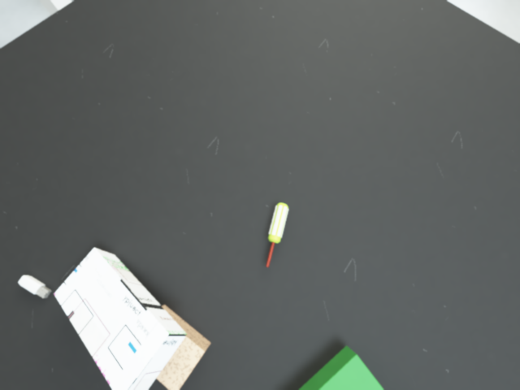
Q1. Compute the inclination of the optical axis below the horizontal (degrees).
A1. 74°

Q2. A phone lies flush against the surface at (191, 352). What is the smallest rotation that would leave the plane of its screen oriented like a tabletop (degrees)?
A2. 0°

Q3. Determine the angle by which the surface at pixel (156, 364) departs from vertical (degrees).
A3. 21°

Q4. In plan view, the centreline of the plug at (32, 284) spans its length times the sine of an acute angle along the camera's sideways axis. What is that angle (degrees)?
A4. 62°

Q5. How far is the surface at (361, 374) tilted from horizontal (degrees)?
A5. 0°

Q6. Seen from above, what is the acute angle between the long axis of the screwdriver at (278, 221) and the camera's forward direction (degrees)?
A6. 16°

